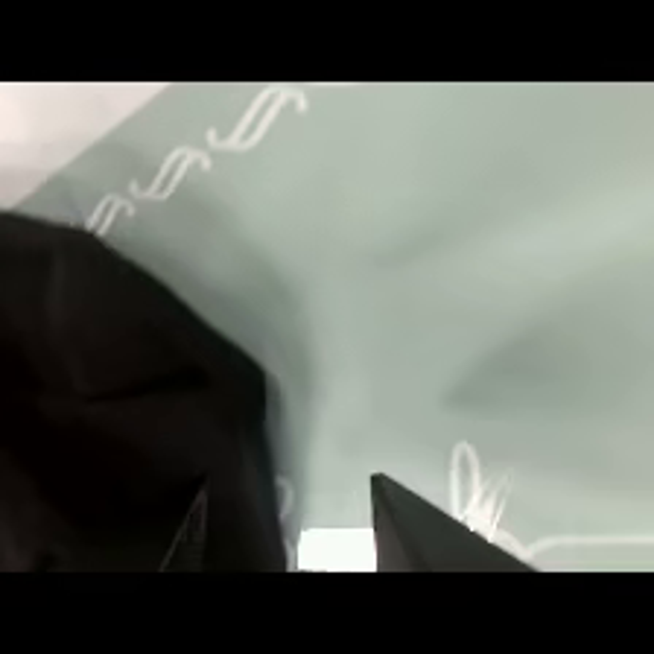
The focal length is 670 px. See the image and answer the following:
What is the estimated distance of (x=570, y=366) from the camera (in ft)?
0.494

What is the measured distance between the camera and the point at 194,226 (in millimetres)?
202

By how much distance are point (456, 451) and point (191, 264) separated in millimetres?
98

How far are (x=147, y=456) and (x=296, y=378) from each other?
51 mm

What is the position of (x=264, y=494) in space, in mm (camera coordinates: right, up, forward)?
(-6, -41, 209)

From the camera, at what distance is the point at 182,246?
20.8 cm

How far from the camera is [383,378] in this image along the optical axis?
18.3 cm

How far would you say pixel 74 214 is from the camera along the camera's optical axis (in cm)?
23.3

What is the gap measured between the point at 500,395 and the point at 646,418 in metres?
0.032

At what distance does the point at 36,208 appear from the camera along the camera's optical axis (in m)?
0.244

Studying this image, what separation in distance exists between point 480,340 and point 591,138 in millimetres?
50

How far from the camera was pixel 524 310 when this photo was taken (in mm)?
152

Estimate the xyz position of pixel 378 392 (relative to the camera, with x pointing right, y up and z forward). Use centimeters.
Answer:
(2.6, -0.8, 18.6)

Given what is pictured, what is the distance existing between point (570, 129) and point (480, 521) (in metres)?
0.103

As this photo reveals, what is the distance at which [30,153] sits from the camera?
9.21 inches

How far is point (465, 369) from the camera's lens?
167 millimetres

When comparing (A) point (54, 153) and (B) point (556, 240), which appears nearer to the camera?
(B) point (556, 240)

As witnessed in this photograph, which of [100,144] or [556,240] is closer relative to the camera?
[556,240]

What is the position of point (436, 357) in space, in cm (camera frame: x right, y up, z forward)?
(3.9, 0.1, 17.0)

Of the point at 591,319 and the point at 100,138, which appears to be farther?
the point at 100,138

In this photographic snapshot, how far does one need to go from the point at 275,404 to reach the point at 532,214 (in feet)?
0.327
